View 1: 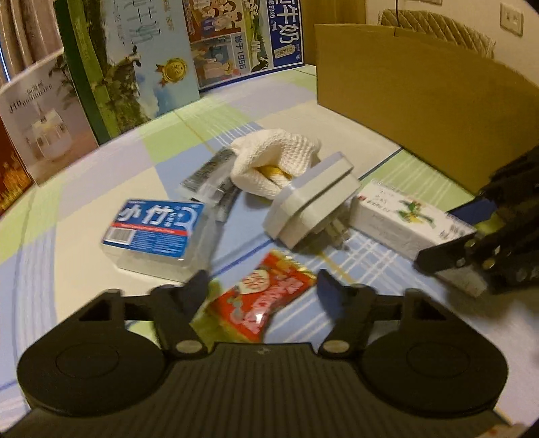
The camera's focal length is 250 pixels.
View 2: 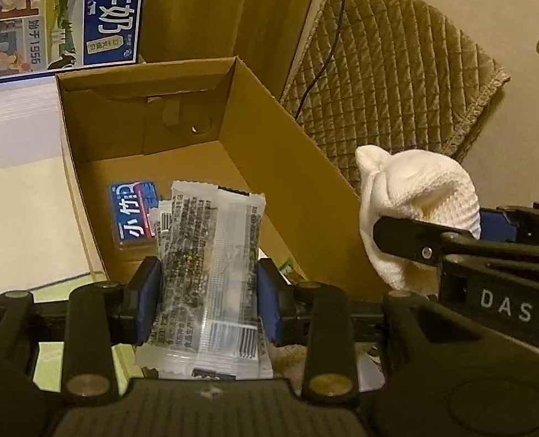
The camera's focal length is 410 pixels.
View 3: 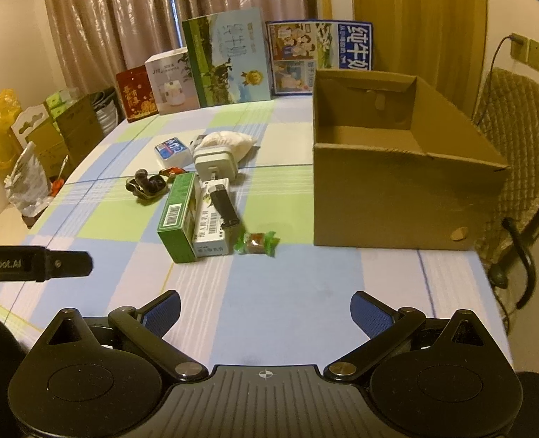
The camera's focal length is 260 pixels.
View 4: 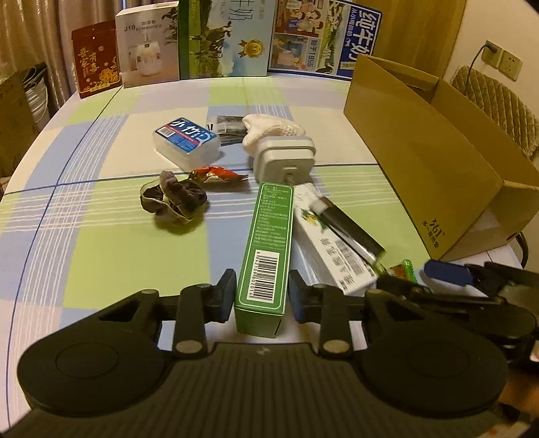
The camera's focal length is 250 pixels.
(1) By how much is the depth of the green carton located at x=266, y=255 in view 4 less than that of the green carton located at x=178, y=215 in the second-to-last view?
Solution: 120 mm.
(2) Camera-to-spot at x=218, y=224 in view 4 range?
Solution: 253 mm.
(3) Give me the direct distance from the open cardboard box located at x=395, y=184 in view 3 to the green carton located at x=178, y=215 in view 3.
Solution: 232 mm.
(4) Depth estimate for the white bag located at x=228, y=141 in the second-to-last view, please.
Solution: 430 mm.
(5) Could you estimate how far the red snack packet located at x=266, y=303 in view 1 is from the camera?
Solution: 146 mm.
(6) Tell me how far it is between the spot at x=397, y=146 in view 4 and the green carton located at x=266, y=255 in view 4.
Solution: 250 mm.
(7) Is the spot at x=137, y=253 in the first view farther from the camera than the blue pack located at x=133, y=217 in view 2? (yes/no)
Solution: No.
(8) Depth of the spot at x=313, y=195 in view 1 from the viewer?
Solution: 143 mm.
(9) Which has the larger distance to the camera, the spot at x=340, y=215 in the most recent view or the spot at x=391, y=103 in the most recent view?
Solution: The spot at x=391, y=103 in the most recent view.
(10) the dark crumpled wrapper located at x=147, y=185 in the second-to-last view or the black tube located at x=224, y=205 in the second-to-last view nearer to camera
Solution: The black tube.
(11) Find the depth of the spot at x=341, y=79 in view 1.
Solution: 290 mm.
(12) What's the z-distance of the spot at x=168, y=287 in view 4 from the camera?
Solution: 202 mm.
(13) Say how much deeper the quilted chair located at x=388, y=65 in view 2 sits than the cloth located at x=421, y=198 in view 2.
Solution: 556 mm.
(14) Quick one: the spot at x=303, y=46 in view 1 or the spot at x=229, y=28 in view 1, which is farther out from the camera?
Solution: The spot at x=303, y=46 in view 1.
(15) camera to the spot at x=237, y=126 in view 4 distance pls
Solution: 330 mm.
